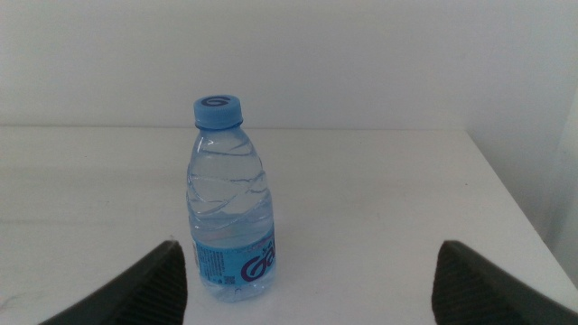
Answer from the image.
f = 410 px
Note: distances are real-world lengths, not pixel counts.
<question>How far is the point at column 152, row 274 away from the point at column 89, row 122?</question>
<answer>approx 64.7cm</answer>
<question>What distance is the point at column 89, row 122 from the camera at?</question>
<answer>Maybe 66.8cm.</answer>
<question>If you measured straight from the point at column 524, row 81 to the point at column 402, row 186 with a ruler, what would you get?</question>
<answer>I'd say 26.9cm.</answer>
<question>Would the point at column 402, row 186 be more than 20cm from the camera in this shot? Return a boolean.</question>
<answer>True</answer>
